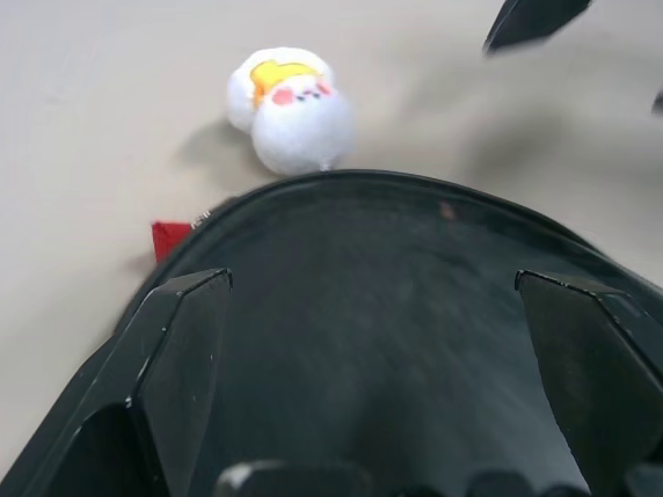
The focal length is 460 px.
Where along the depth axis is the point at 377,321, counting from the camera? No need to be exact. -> 15 centimetres.
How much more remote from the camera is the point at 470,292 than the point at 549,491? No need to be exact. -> 10 centimetres.
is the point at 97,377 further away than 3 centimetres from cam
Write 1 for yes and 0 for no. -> 1
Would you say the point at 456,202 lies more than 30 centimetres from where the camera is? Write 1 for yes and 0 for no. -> 0
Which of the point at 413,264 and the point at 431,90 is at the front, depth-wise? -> The point at 413,264.
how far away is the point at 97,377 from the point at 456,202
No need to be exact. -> 15 centimetres.
